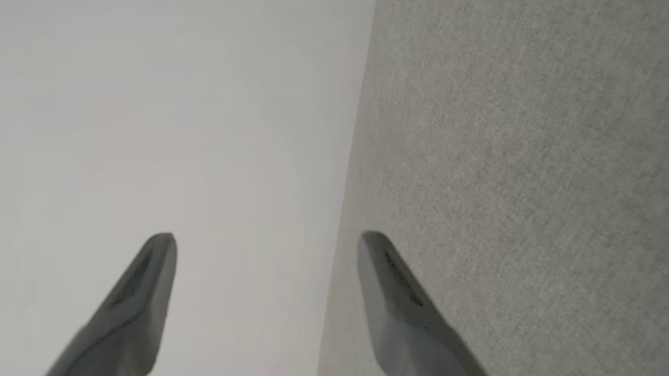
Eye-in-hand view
In camera coordinates, pixel (207, 78) has a depth of 51.1 centimetres.
Of pixel (104, 197) and pixel (518, 325), the one nearer the lens is pixel (518, 325).
Along the camera's viewing axis, pixel (408, 112) is 29.8 centimetres out.
From the viewpoint of this photo, pixel (181, 54) is 49.0 centimetres away.
